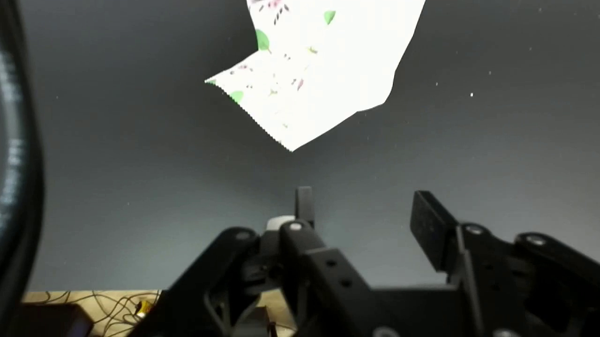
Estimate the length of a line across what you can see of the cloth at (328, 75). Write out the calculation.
Real size ~ 16.2 cm
Edge pixels: (215, 75), (393, 75)
Size in the image = 393 - 215 = 178 px
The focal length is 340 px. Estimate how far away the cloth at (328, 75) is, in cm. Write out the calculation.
Depth = focal length * real size / size in the image = 340 * 16.2 / 178 = 30.9 cm
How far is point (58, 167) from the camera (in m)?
0.39
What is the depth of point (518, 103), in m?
0.33
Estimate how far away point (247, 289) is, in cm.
11.7
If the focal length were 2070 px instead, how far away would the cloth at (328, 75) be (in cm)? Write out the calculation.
Depth = focal length * real size / size in the image = 2070 * 16.2 / 178 = 188.4 cm
